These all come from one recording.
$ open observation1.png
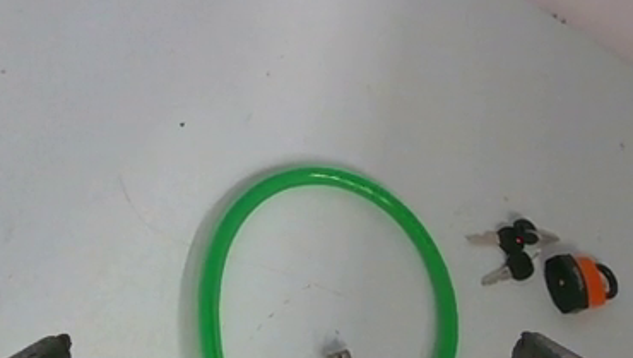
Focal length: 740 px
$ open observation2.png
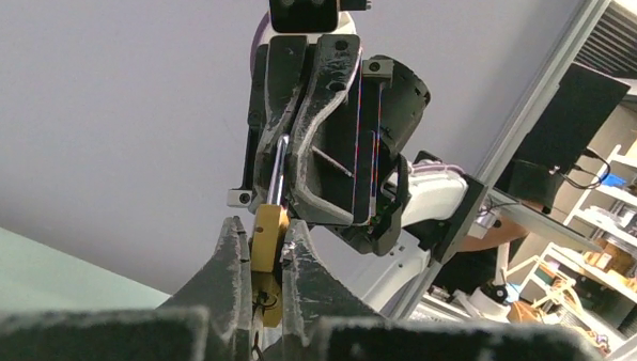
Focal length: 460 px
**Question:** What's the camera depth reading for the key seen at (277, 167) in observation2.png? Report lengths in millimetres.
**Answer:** 164

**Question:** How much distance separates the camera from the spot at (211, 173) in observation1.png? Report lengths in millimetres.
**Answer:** 487

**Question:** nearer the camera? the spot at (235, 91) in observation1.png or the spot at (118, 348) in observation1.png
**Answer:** spot at (118, 348) in observation1.png

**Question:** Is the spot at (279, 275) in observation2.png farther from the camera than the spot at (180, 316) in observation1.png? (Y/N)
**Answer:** N

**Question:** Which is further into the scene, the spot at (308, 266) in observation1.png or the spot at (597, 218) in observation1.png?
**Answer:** spot at (597, 218) in observation1.png

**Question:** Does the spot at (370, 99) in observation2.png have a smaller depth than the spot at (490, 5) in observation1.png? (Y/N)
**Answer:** Y

